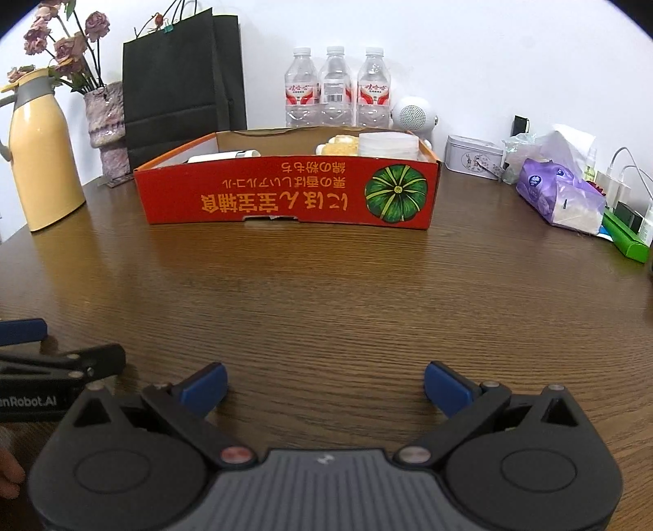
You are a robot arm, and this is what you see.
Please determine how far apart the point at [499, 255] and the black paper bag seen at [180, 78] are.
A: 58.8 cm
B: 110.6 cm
A: 58.8 cm
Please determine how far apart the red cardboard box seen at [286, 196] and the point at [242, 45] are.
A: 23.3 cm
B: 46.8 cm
B: 46.8 cm
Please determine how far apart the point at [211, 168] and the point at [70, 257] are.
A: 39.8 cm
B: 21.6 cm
B: 21.6 cm
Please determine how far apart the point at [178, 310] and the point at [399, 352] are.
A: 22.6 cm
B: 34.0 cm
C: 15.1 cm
C: 15.1 cm
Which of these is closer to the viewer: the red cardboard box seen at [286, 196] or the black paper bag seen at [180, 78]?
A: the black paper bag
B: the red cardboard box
B: the red cardboard box
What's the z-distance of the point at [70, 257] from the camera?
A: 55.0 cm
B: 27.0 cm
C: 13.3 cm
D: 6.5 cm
B: 27.0 cm
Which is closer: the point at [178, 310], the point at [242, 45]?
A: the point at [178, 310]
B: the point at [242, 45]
A: the point at [178, 310]
